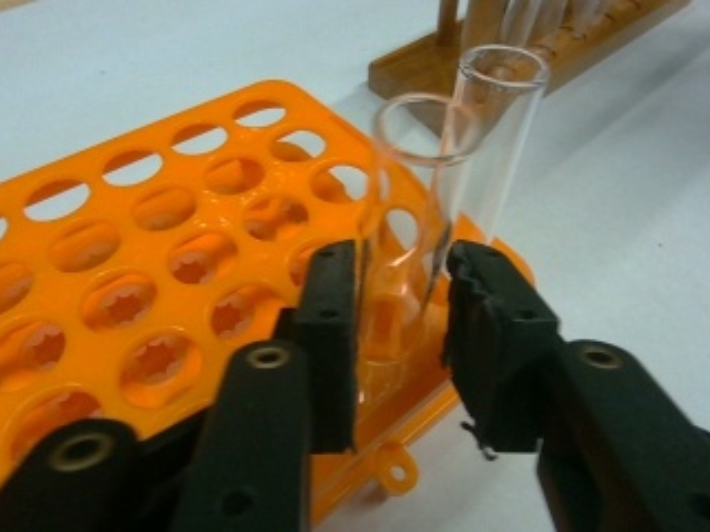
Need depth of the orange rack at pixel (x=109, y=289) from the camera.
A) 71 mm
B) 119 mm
B) 119 mm
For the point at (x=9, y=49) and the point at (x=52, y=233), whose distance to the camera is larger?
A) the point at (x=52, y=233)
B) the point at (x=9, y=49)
B) the point at (x=9, y=49)
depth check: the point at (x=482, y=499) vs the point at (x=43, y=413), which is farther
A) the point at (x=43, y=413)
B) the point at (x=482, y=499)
B) the point at (x=482, y=499)
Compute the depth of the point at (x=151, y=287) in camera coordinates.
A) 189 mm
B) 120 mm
B) 120 mm
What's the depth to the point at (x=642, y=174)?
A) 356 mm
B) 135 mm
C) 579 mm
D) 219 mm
D) 219 mm
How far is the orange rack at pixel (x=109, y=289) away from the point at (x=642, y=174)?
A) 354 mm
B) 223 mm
B) 223 mm
